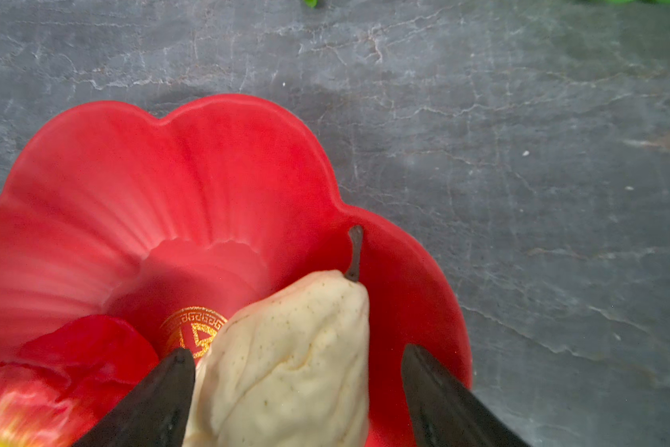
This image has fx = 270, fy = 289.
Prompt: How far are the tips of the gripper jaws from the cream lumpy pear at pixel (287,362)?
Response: About 0.9 cm straight-line.

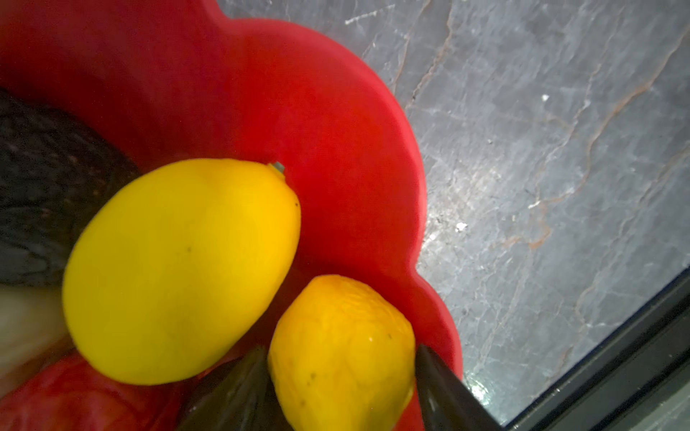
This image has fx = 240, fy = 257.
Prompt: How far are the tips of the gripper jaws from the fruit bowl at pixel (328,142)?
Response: About 7.8 cm straight-line.

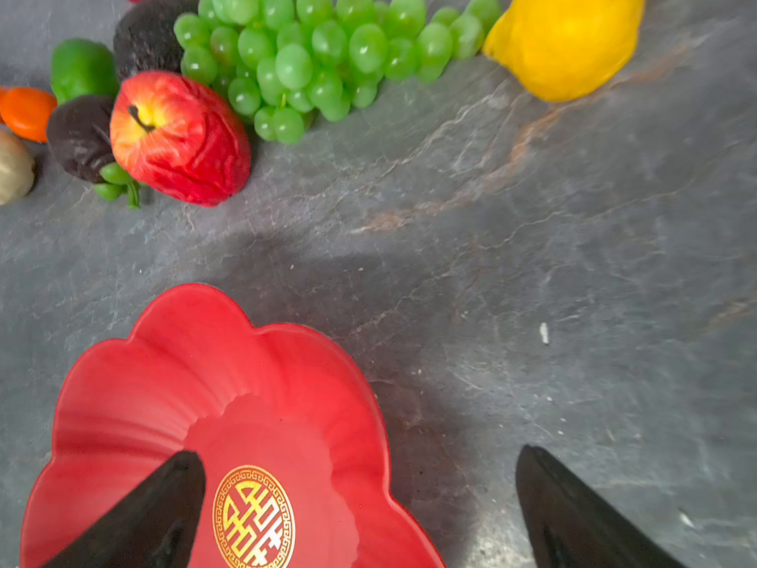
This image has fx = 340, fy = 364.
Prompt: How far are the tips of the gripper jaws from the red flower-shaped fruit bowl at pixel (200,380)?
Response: About 15.4 cm straight-line.

